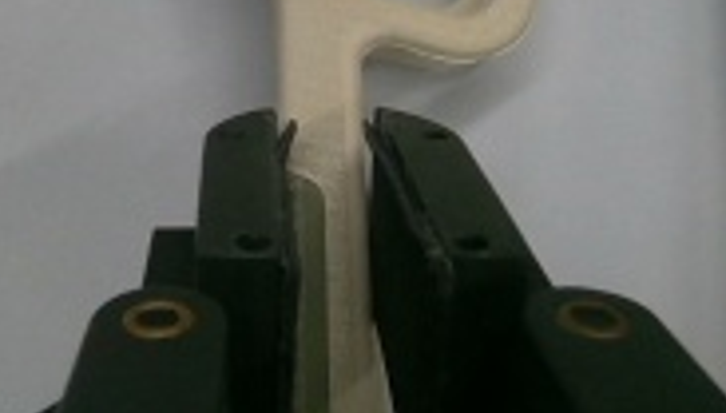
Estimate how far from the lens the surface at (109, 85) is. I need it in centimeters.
12.5 cm
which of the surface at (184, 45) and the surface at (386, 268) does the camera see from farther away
the surface at (184, 45)
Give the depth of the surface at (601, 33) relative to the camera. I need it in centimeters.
14.7 cm
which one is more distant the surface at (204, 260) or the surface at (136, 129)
the surface at (136, 129)
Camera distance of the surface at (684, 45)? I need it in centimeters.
14.9 cm
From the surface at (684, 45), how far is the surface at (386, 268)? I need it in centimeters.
8.4 cm
